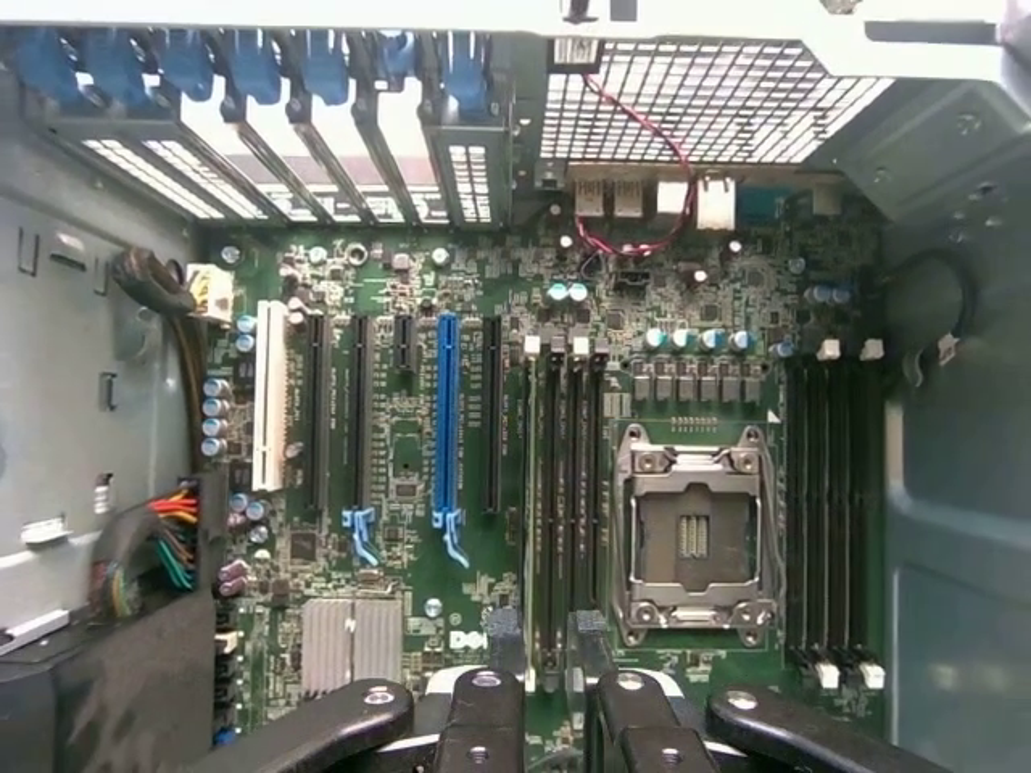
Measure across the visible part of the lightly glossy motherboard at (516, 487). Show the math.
Physical size: about 30.2 cm
Edge pixels: (231, 500), (872, 471)
Size in the image = sqrt((872 - 231)^2 + (500 - 471)^2) = 642 px
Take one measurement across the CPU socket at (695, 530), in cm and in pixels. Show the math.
Physical size: about 8.5 cm
Edge pixels: (695, 446), (695, 628)
Size in the image = 628 - 446 = 182 px
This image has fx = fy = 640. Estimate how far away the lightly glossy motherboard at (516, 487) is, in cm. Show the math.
Depth = focal length * physical size / size in the image = 640 * 30.2 / 642 = 30.1 cm
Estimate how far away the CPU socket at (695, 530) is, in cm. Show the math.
Depth = focal length * physical size / size in the image = 640 * 8.5 / 182 = 29.9 cm
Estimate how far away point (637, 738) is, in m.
0.088
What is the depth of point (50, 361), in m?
0.211
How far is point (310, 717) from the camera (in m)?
0.094
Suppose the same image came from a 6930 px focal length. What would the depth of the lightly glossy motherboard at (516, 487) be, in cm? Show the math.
Depth = focal length * physical size / size in the image = 6930 * 30.2 / 642 = 326.0 cm
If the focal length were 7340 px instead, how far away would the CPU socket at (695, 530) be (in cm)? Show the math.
Depth = focal length * physical size / size in the image = 7340 * 8.5 / 182 = 342.8 cm
